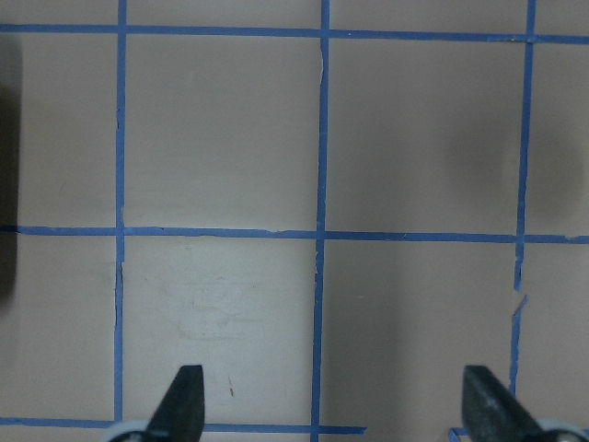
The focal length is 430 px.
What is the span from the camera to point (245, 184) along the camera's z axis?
0.503 metres

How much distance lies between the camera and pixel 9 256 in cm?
50.4

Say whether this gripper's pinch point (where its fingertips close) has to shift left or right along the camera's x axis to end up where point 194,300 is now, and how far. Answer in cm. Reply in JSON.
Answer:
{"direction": "left", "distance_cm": 13.6}

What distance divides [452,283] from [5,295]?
1.755 ft

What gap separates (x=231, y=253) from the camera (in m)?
0.507

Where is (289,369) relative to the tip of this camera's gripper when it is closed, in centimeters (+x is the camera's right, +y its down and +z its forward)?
(-2.3, 12.2, 35.2)

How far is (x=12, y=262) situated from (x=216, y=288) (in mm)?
245

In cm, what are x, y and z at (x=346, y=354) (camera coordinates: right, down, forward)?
(5.8, 16.2, 51.3)

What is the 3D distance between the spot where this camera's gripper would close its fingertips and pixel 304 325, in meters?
0.357

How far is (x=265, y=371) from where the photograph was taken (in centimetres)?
51.3

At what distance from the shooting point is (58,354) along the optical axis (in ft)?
1.674

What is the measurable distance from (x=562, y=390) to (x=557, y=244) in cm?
18.0

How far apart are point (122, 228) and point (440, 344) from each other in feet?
1.326

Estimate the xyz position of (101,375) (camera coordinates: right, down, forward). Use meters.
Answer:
(-0.237, 0.187, 0.512)

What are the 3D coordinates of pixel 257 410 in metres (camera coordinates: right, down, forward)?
(-0.050, 0.230, 0.515)

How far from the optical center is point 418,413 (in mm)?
516

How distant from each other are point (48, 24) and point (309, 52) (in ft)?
1.005

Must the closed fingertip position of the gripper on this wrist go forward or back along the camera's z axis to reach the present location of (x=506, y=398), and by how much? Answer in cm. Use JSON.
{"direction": "back", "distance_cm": 3.9}

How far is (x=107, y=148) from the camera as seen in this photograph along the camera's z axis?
500mm

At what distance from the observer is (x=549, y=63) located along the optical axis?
49.9cm

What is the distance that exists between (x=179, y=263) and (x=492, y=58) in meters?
0.441

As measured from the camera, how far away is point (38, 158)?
0.500 m
